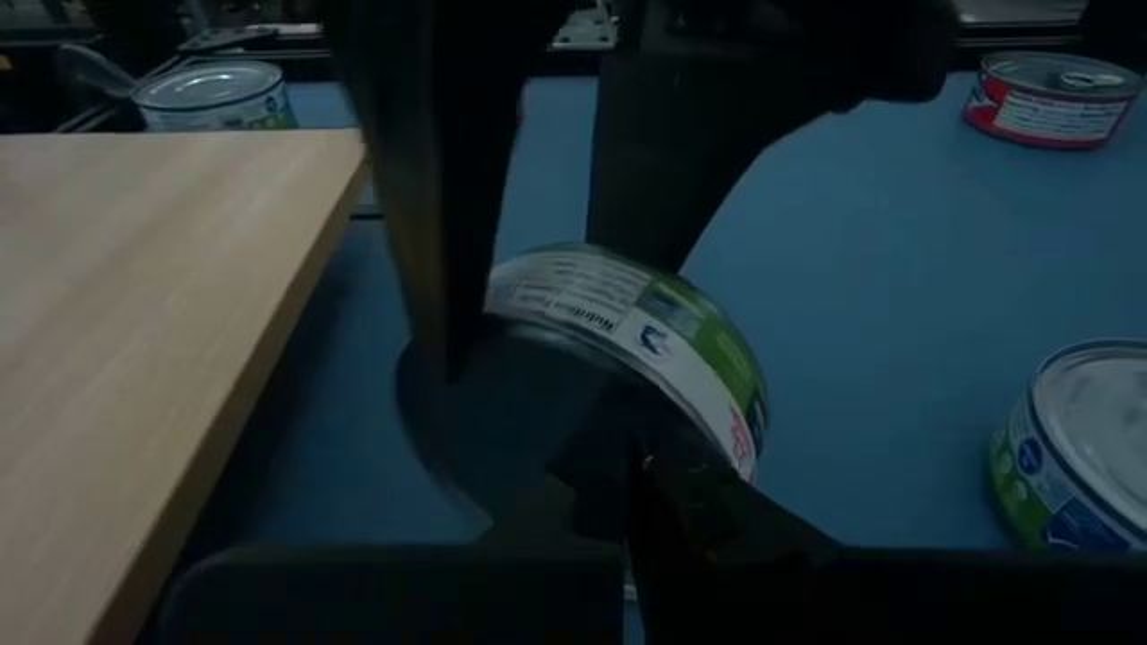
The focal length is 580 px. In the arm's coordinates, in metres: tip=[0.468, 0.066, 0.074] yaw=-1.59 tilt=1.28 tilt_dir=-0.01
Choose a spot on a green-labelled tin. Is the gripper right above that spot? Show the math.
Green-labelled tin: pixel (628, 341)
Going straight down, the gripper lands at: (631, 428)
Gap right in the image ≈ 0.000 m
Gap up in the image ≈ 0.005 m
Image right, in the arm's axes = (cos(yaw), sin(yaw)) = (cos(-1.59), sin(-1.59)) = (-0.019, -1.000)
Image up, in the arm's axes = (-sin(yaw), cos(yaw)) = (1.000, -0.019)
Move = gap right × image right + gap up × image up = 0.000 × (-0.019, -1.000) + 0.005 × (1.000, -0.019) = (0.005, 0.000) m
New position = tip + move = (0.468, 0.066) + (0.005, 0.000) = (0.473, 0.066) m
Distance to move = √(0.005² + 0.000²) = 0.005 m
Lined up (within 0.02 m)? 0.005 < 0.02, so yes
